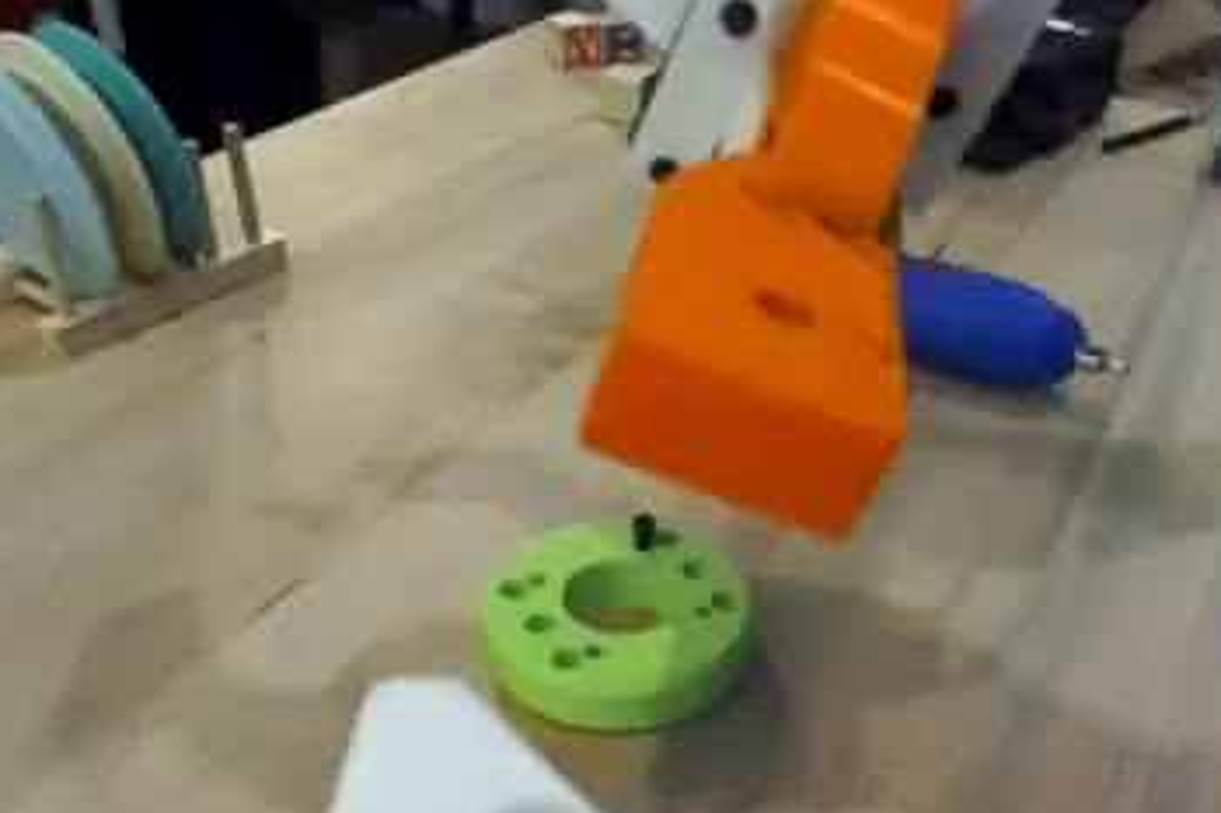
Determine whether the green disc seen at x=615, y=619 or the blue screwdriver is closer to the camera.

Between the green disc seen at x=615, y=619 and the blue screwdriver, the one closer to the camera is the green disc.

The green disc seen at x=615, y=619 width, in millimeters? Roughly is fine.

A gripper closing on the green disc seen at x=615, y=619 needs an opening of about 84 millimeters.

